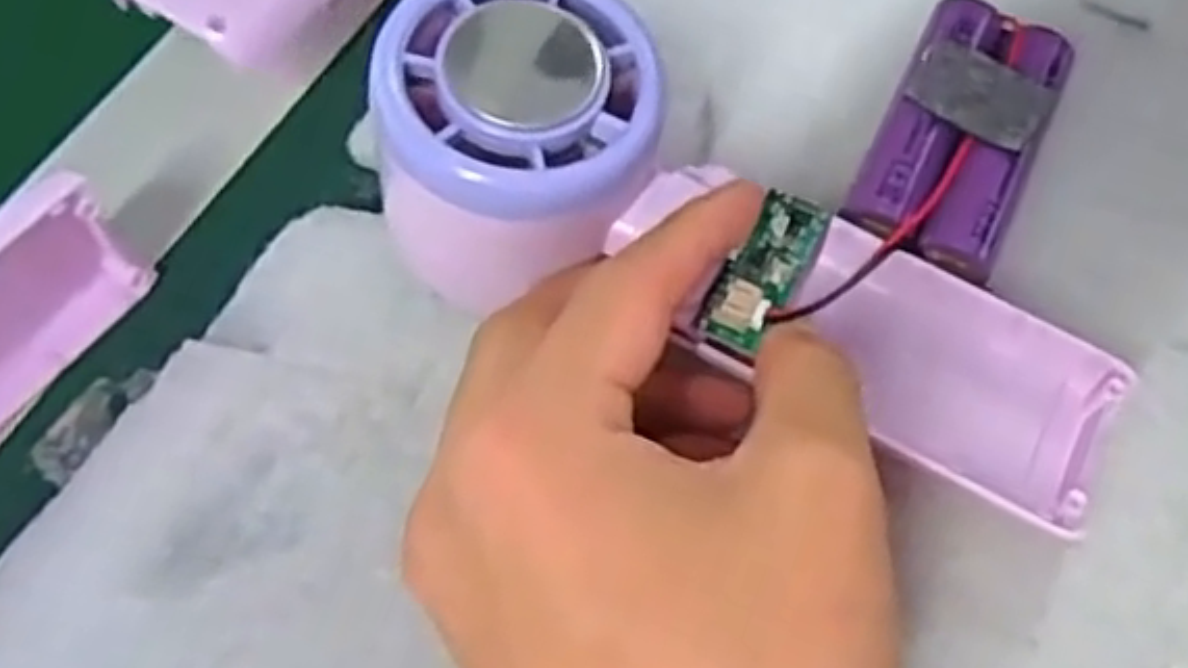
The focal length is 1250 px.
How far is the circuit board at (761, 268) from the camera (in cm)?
25.8
